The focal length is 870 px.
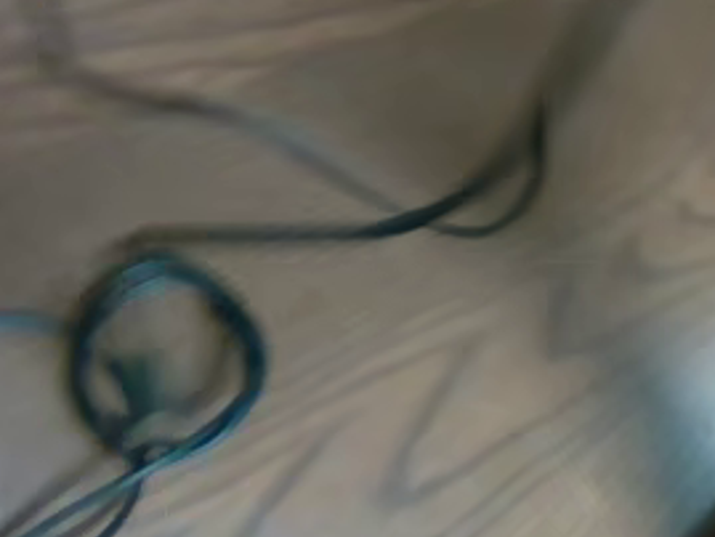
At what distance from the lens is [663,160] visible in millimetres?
609

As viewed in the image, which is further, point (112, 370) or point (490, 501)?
point (490, 501)

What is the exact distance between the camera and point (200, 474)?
0.413 metres

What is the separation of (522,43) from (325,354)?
0.263 metres

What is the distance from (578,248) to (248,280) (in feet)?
0.719

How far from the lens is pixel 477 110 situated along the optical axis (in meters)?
0.546

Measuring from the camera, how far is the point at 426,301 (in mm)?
490

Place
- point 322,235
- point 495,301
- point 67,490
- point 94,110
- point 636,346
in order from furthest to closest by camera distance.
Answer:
1. point 636,346
2. point 495,301
3. point 322,235
4. point 94,110
5. point 67,490

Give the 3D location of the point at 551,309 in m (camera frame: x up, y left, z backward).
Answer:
(-0.025, -0.120, -0.525)

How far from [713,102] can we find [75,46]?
461 millimetres

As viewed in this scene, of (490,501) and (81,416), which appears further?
(490,501)

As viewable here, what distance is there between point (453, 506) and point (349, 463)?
0.064 metres

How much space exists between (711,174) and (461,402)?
0.299 m

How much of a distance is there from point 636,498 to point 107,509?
0.991 feet

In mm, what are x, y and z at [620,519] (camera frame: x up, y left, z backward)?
(-154, -159, -501)

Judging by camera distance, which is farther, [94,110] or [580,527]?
[580,527]

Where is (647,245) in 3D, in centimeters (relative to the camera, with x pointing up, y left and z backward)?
(1.6, -20.1, -57.7)

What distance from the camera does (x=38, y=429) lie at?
393 mm

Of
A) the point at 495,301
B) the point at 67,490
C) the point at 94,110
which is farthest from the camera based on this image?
the point at 495,301

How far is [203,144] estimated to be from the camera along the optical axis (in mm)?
463

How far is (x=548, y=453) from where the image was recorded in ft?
1.620

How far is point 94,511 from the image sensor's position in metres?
0.391

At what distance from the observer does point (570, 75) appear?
0.591 m
